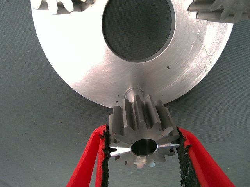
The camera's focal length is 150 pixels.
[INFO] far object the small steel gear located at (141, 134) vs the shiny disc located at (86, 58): The shiny disc.
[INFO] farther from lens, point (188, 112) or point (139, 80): Point (188, 112).
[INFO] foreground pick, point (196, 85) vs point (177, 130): Point (177, 130).
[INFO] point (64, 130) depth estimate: 145 mm.
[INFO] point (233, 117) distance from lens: 160 mm.
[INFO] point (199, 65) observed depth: 120 mm.
